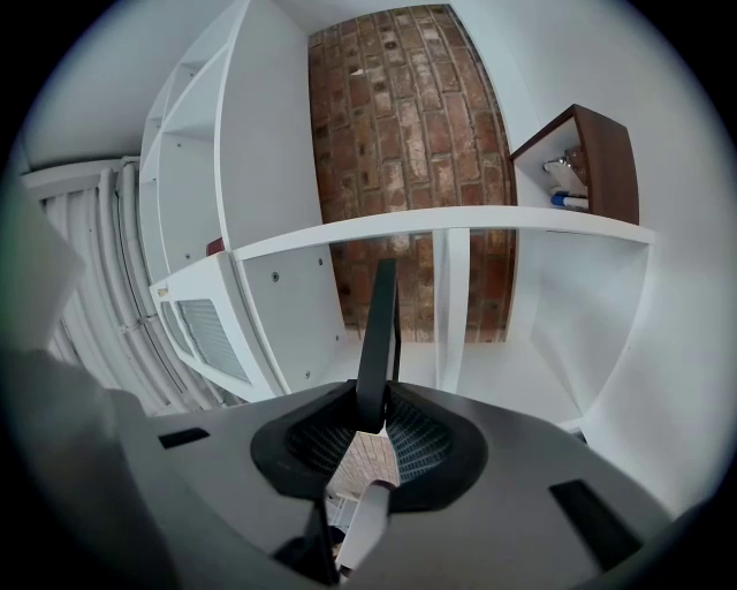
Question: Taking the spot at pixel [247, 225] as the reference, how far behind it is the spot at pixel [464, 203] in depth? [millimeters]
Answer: Around 145 mm, I think.

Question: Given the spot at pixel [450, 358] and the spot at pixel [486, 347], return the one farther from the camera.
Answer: My answer is the spot at pixel [486, 347].

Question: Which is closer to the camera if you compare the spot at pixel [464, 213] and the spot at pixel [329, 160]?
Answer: Should be the spot at pixel [464, 213].

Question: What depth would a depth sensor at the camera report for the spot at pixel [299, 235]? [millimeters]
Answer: Its depth is about 151 mm.

